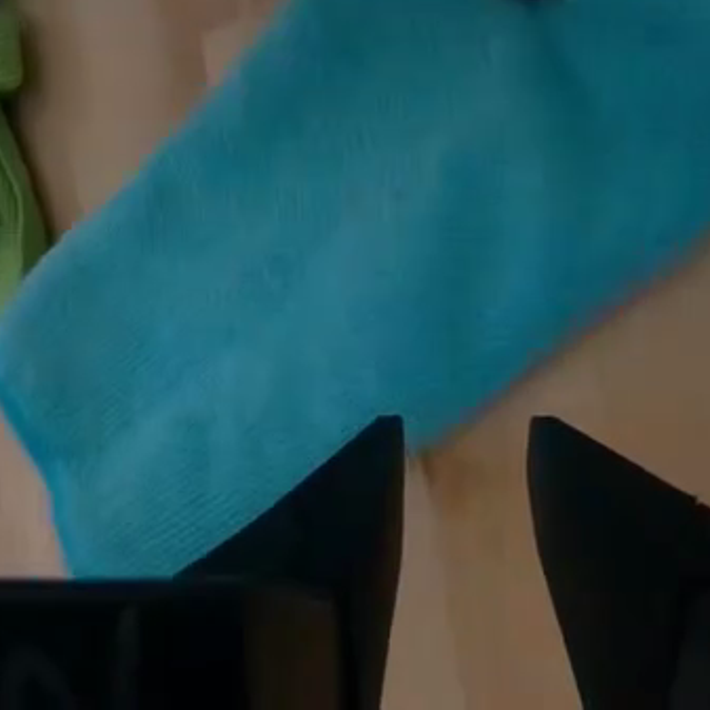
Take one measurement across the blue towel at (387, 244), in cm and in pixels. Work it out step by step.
Actual size ≈ 10.4 cm
Edge pixels: (249, 55), (497, 393)
Size in pixels = √((497 - 249)² + (393 - 55)²) = 419 px
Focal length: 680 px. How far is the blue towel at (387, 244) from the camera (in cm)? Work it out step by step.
Distance = focal length × actual size / size in pixels = 680 × 10.4 / 419 = 16.9 cm
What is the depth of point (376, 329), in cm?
16.3
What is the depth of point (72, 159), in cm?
22.4
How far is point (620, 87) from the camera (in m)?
0.145
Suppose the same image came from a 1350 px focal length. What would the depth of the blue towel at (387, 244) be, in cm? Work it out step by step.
Distance = focal length × actual size / size in pixels = 1350 × 10.4 / 419 = 33.5 cm
